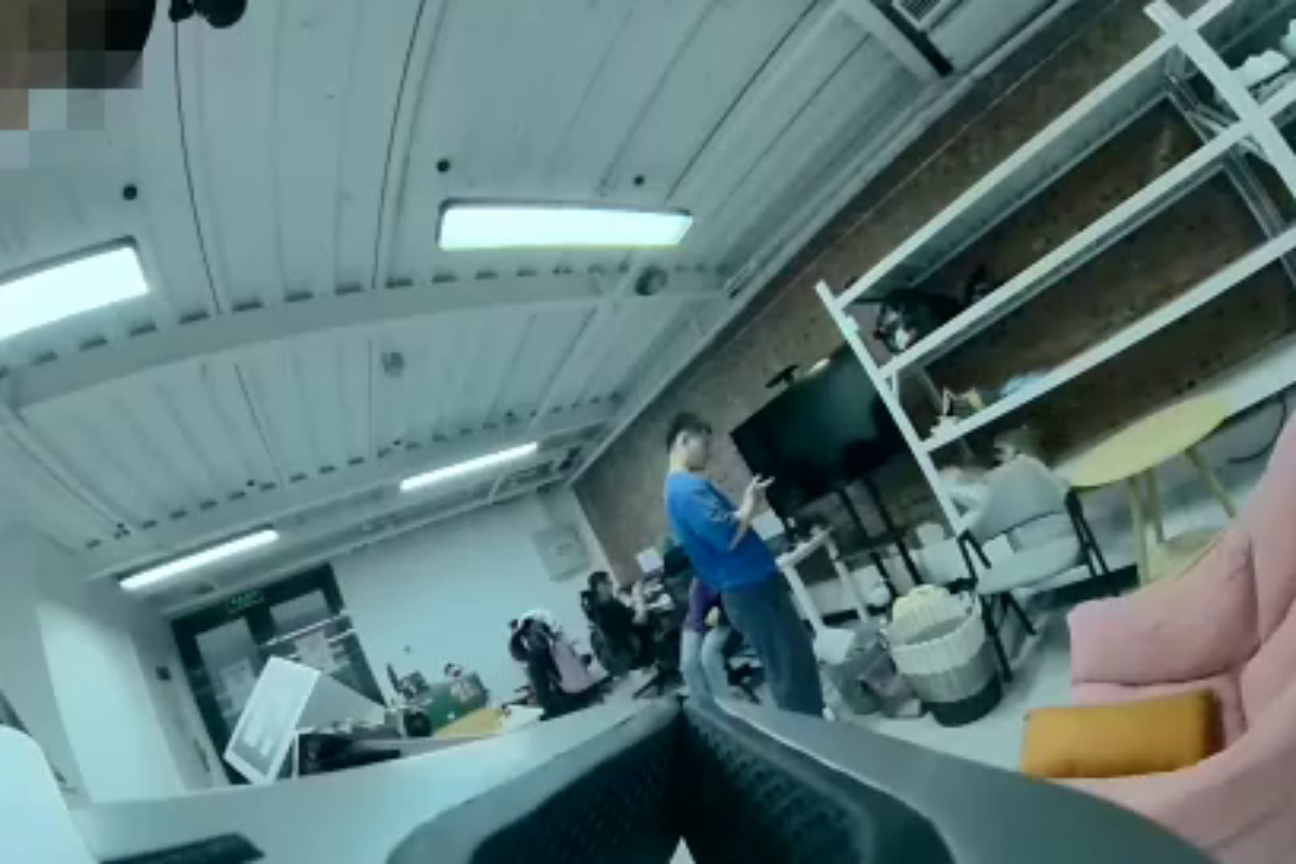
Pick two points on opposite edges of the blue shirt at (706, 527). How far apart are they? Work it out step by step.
Physical size ≈ 51.0 cm
Edge pixels: (668, 481), (751, 582)
Size in the image = √((751 − 668)² + (582 − 481)²) = 131 px
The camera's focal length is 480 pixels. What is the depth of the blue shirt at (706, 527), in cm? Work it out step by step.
Distance = focal length × physical size ÷ size in the image = 480 × 51.0 ÷ 131 = 186.9 cm
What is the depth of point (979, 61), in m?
1.880
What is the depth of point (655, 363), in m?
4.668
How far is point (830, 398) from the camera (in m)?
2.864
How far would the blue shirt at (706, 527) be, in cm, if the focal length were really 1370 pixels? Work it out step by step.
Distance = focal length × physical size ÷ size in the image = 1370 × 51.0 ÷ 131 = 533.4 cm
